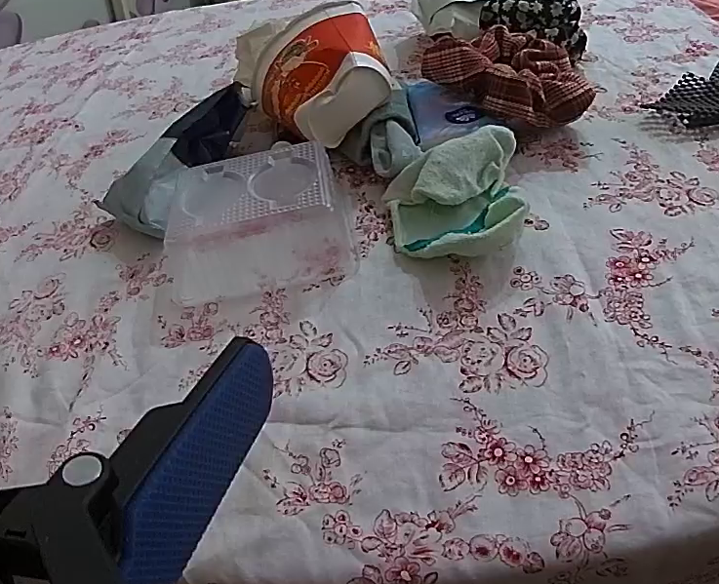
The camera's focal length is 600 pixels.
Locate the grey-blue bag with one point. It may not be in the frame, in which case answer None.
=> (176,168)
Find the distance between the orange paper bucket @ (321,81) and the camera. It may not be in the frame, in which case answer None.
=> 31.5 centimeters
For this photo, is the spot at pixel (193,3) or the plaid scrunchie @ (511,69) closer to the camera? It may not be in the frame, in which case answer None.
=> The plaid scrunchie @ (511,69)
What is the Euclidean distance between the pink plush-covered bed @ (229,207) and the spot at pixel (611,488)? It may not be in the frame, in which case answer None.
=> None
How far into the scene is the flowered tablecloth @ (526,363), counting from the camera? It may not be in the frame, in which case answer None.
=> 22.1 centimeters
